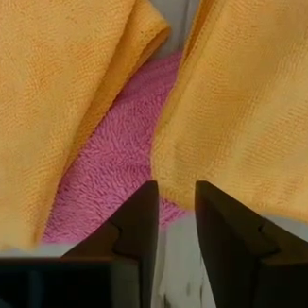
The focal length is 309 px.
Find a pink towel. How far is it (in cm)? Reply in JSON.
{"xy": [121, 157], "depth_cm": 16.0}
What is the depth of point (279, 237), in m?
0.07
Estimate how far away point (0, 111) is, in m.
0.15
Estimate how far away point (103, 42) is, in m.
0.14
